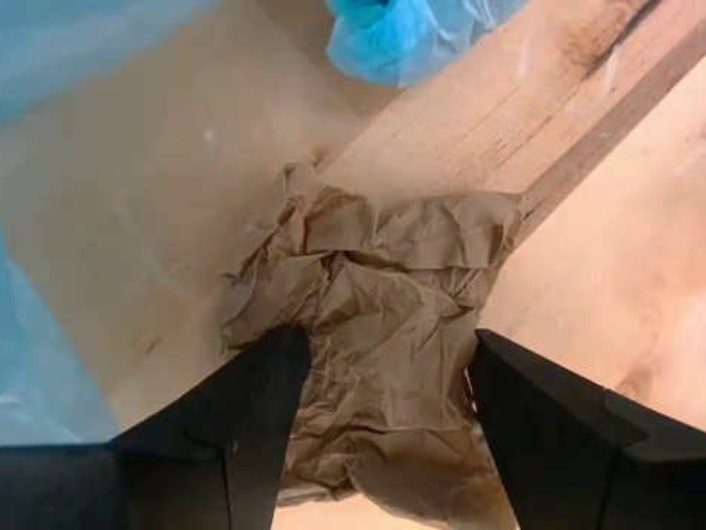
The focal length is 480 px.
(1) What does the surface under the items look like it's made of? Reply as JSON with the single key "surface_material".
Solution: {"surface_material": "wood"}
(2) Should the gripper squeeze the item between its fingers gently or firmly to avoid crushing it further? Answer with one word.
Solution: Gently
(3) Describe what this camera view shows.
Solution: Two black gripper fingers are on either side of a crumpled piece of brown paper. Behind it is a light wooden surface with a plank running diagonally. There is blue plastic along the left side and a bunched-up, brighter blue piece near the top.
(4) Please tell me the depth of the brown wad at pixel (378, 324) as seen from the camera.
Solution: approx. 9.2 cm
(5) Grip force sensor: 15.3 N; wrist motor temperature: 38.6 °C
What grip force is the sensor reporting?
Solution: 15.3 N
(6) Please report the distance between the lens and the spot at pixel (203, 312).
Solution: approx. 9.5 cm
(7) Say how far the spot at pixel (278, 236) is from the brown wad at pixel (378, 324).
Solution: approx. 2.5 cm
